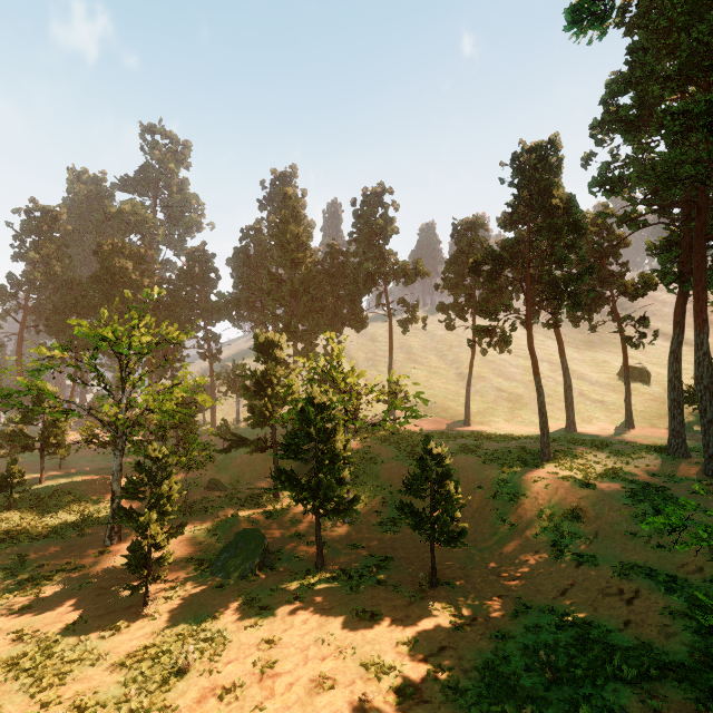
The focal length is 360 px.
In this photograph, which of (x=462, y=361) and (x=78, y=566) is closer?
(x=78, y=566)

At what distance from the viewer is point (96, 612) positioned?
14273 millimetres

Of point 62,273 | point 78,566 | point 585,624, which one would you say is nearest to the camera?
point 585,624

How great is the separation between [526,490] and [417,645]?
13.0 metres

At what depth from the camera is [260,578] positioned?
16594 millimetres

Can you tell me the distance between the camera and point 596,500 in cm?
1923

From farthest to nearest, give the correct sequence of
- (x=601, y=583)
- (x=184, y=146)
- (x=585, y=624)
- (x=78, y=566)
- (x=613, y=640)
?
1. (x=184, y=146)
2. (x=78, y=566)
3. (x=601, y=583)
4. (x=585, y=624)
5. (x=613, y=640)

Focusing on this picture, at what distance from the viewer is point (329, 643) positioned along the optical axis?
11.9 metres

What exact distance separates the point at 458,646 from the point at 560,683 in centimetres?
294

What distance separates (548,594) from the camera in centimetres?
1414

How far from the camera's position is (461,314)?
3825 cm

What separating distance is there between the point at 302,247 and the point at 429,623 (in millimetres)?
46966

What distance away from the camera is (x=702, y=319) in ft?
75.5

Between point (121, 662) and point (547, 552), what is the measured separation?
17700 millimetres

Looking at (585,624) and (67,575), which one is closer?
(585,624)

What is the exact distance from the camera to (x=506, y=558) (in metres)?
17.5

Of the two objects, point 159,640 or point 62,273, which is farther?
point 62,273

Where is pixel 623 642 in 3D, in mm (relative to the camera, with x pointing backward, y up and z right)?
(-10656, -8542, 7976)

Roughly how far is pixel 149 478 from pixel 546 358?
64.8 meters

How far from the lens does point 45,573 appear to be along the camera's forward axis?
17516 millimetres

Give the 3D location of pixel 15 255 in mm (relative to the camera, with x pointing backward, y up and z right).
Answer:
(-52969, 14980, -50734)

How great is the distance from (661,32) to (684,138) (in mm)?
9030

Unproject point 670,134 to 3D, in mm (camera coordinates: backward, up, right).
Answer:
(-21578, 13453, 18982)
